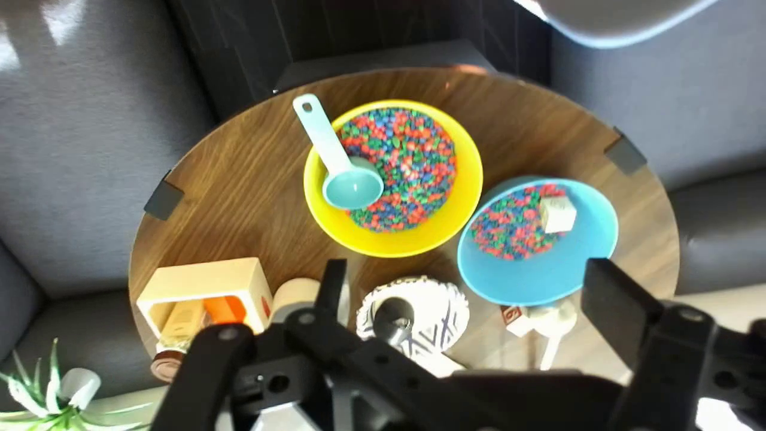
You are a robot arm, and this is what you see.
<question>Going by the picture, should the square wooden box located at (232, 277) be shifted right or left to make it more off-centre? Format: JSON</question>
<answer>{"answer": "left"}</answer>
<question>Would someone who claims the pale block located at (557, 208) lies right of the image centre be mistaken? Format: JSON</question>
<answer>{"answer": "no"}</answer>
<question>Suppose another picture is butted against this photo's left edge. Is the square wooden box located at (232, 277) nearer that shared border than the opposite edge? Format: JSON</question>
<answer>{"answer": "yes"}</answer>
